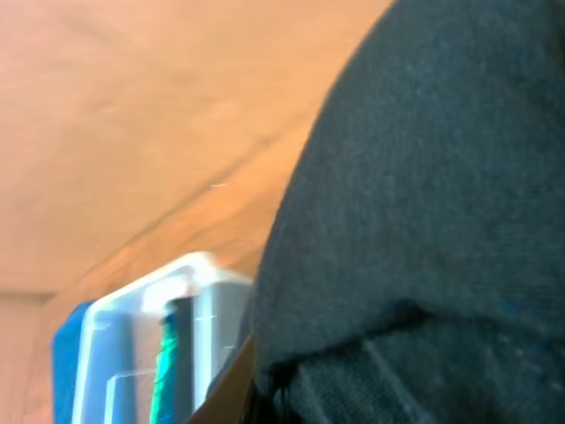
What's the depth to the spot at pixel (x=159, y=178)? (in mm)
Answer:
664 millimeters
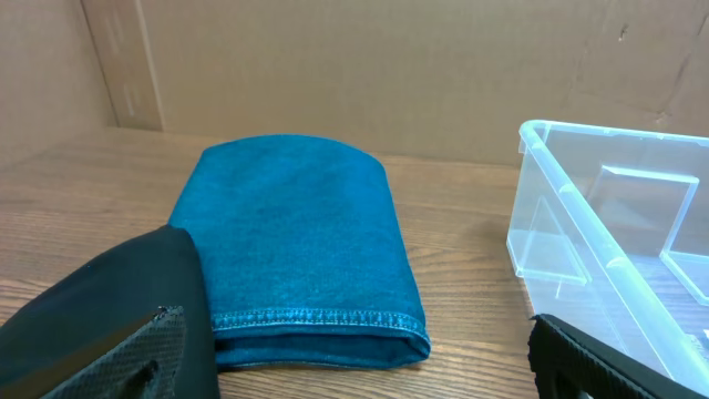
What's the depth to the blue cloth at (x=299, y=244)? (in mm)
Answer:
301 millimeters
